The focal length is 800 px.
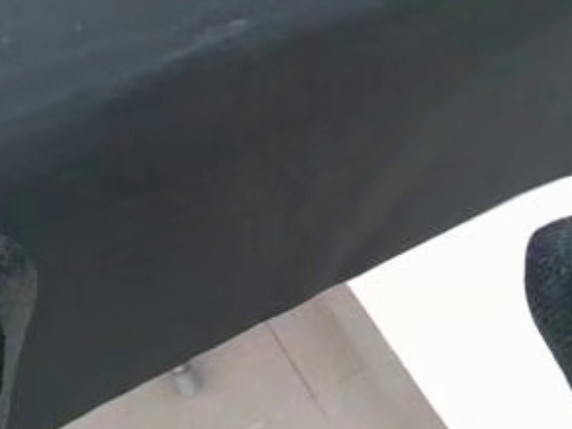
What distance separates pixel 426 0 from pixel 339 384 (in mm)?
752

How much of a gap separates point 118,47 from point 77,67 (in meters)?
0.011

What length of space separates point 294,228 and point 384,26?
0.075m

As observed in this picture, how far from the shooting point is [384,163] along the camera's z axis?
267 millimetres

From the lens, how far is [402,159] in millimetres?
272

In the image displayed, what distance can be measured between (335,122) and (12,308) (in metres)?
0.156

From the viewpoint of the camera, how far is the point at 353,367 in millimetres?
948

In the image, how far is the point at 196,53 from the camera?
0.196m

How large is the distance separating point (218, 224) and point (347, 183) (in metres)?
0.049

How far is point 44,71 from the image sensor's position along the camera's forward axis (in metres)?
0.183

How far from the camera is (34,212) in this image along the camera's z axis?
191 millimetres

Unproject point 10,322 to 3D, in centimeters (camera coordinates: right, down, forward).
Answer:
(-3.1, 1.2, 9.1)

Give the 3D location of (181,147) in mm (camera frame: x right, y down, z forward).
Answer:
(-27, -17, 207)

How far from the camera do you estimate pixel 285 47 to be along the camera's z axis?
20.7cm

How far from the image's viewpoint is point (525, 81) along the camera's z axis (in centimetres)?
27.9

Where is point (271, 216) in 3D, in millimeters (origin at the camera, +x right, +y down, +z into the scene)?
(-4, 1, 251)

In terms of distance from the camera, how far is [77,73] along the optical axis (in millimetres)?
186
